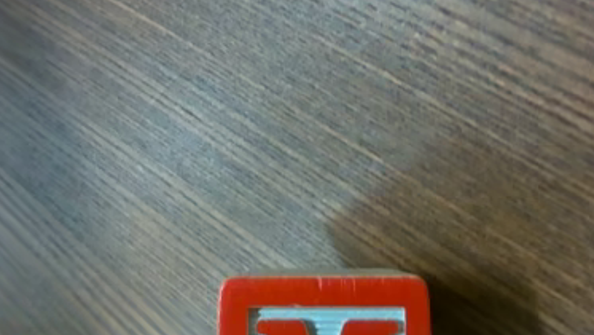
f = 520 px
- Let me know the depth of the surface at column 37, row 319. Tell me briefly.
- Depth: 18.8 cm.
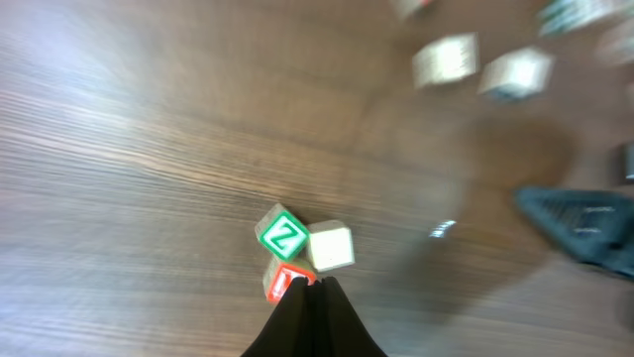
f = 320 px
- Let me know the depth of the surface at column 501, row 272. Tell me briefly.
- Depth: 33.0 cm.
